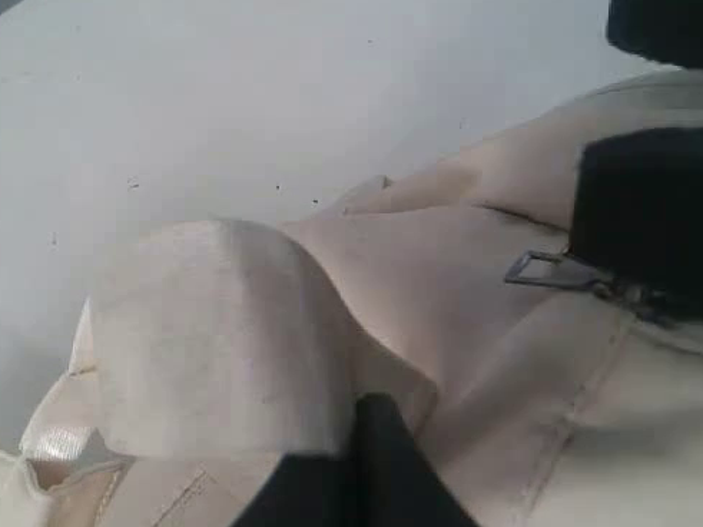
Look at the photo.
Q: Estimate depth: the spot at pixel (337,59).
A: around 47.8 centimeters
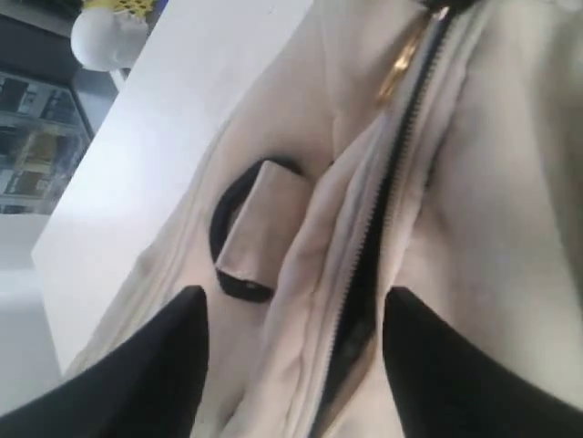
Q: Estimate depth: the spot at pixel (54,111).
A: around 231.8 centimeters
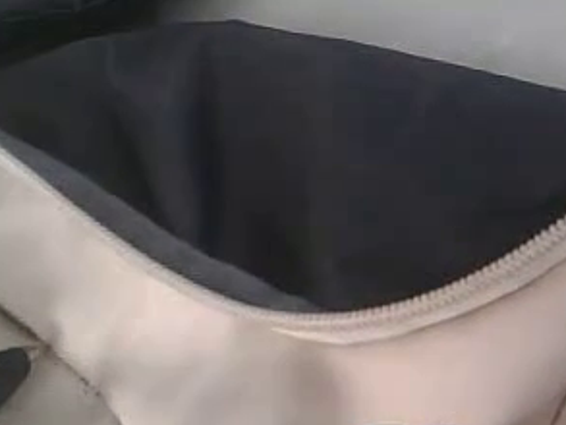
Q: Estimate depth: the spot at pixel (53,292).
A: around 21.4 centimeters
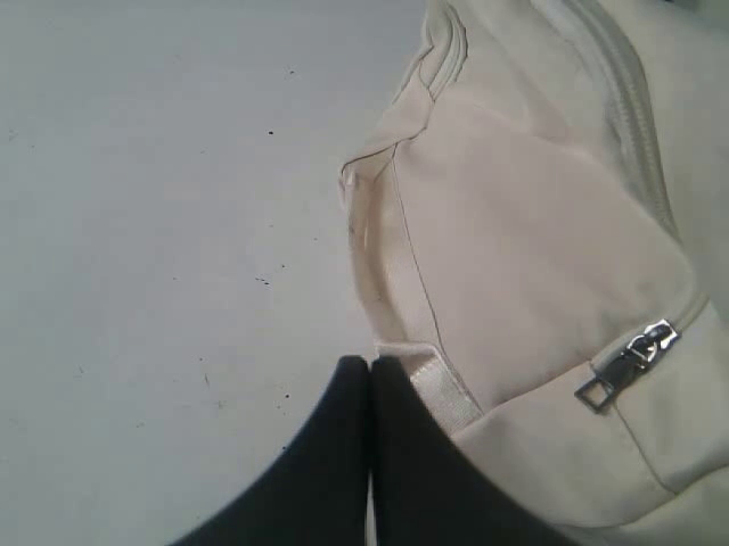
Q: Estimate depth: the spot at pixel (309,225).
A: around 34.8 centimeters
